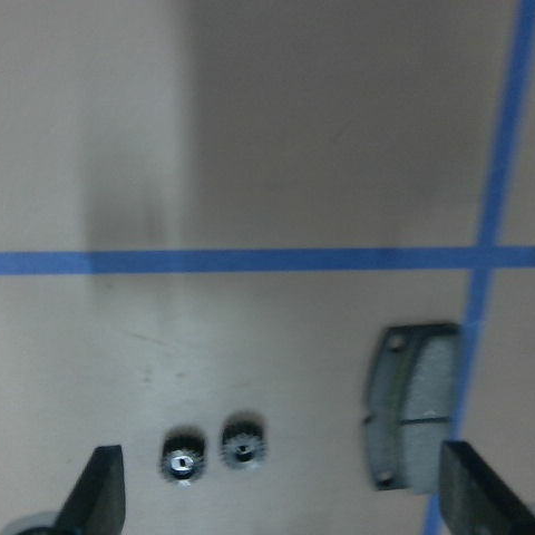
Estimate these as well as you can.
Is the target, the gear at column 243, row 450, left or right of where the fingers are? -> Left.
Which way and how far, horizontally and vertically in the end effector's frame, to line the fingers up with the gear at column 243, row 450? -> Left 11 mm / down 36 mm.
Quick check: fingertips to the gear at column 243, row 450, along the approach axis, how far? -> 78 mm.
